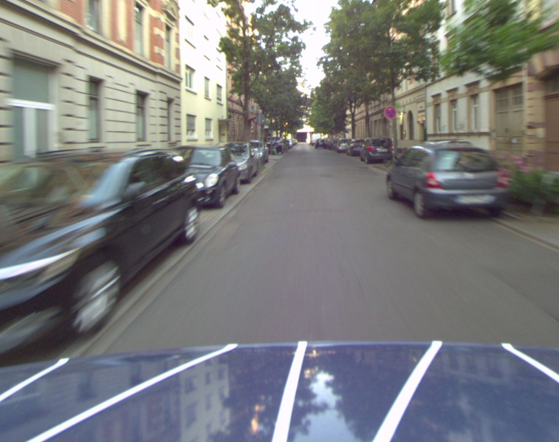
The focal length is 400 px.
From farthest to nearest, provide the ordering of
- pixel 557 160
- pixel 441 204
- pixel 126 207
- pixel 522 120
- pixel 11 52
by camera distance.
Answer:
pixel 522 120 → pixel 557 160 → pixel 11 52 → pixel 441 204 → pixel 126 207

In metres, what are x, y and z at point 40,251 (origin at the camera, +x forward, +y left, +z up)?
(3.24, 1.80, -0.20)

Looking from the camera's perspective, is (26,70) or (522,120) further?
(522,120)

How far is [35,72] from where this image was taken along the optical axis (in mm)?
9701

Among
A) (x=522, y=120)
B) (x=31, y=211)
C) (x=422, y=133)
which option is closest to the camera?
(x=31, y=211)

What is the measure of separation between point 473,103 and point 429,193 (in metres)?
14.8

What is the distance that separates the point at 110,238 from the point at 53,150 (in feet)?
27.6

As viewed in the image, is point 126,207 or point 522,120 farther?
point 522,120

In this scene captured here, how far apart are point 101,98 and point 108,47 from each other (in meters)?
1.66

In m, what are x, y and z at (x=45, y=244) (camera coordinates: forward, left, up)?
(3.30, 1.80, -0.15)

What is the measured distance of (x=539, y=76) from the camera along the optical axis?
496 inches

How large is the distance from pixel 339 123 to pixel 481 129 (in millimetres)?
33412

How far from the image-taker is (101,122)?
13.0 meters

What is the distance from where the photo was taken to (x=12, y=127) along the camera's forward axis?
363 inches

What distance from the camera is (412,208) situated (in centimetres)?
799

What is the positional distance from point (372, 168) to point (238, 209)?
12762mm

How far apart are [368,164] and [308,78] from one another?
1205 inches

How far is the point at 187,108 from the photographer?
72.2 ft

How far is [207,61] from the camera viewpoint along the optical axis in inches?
1019

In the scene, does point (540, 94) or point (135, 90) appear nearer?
point (540, 94)

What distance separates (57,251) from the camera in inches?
127

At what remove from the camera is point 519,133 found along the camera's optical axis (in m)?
15.0

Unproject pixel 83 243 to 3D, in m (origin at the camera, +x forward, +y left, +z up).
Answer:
(3.41, 1.57, -0.15)
